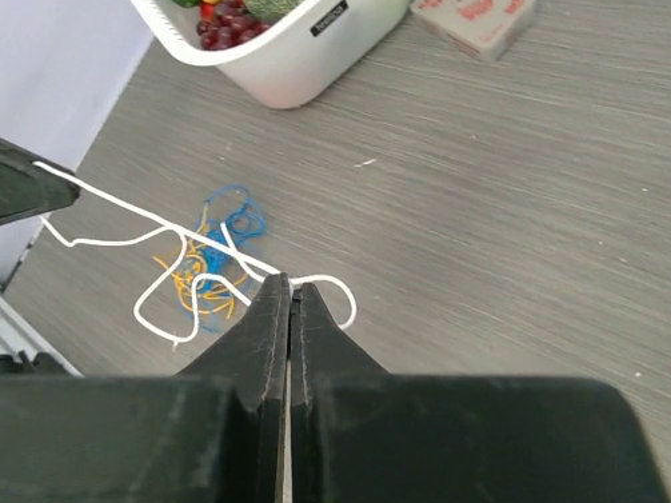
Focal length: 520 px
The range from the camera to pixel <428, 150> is 535 mm.
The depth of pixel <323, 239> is 552 mm.
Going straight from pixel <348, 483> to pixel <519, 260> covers 468 mm.
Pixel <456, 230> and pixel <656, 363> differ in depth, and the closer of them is pixel <656, 363>.
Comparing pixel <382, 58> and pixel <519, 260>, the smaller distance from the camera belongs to pixel <519, 260>.
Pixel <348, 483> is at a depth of 33 mm.
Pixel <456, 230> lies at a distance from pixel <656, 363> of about 188 mm.
